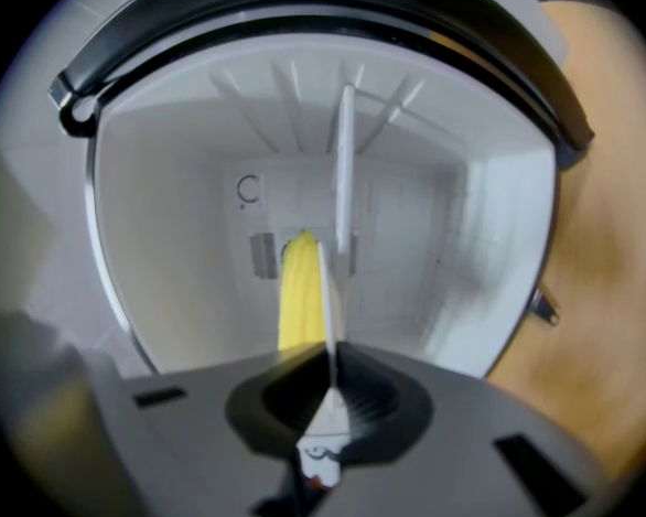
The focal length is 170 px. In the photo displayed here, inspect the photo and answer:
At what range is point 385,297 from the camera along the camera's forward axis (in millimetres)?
322

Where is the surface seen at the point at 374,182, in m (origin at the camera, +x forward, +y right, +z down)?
(0.252, 0.083, -0.125)

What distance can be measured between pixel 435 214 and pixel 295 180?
0.828ft

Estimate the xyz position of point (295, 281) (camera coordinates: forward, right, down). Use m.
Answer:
(0.141, -0.023, 0.020)

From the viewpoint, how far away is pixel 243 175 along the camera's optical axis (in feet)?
0.831

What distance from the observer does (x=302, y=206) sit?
0.898 ft

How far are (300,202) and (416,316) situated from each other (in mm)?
335

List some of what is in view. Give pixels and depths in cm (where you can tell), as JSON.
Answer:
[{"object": "corn", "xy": [299, 294], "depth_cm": 13.8}, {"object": "plate", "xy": [338, 194]}]

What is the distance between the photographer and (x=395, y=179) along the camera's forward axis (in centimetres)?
24.9

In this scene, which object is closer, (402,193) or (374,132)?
(374,132)

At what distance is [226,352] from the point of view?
9.64 inches

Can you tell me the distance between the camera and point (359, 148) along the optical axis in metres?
0.197

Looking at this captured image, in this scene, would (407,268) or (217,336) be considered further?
(407,268)

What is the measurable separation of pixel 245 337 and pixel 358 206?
344 mm

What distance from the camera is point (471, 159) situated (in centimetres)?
15.3

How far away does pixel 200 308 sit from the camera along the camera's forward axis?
19.9cm

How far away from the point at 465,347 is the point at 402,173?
0.296m

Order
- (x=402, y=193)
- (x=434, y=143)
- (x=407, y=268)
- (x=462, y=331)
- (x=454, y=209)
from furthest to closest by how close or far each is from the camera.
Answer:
(x=407, y=268), (x=402, y=193), (x=454, y=209), (x=462, y=331), (x=434, y=143)
